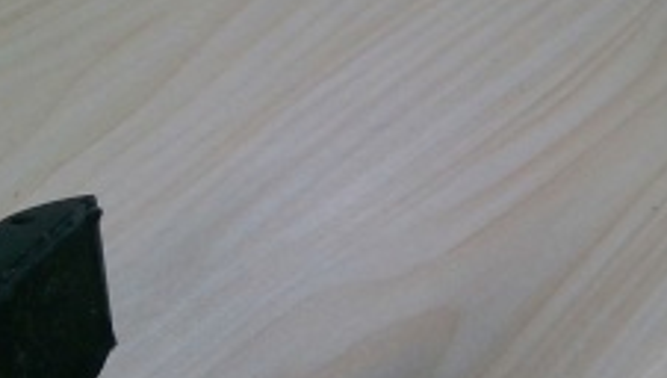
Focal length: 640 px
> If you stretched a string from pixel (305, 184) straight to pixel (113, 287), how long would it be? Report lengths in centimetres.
About 6.0 centimetres.
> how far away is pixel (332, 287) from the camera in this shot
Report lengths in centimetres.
About 17.4 centimetres.
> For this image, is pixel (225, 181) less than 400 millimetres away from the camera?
Yes.
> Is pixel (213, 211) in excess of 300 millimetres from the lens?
No.
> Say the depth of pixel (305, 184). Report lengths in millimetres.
About 190 millimetres.
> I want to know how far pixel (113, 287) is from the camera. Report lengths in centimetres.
About 17.3 centimetres.
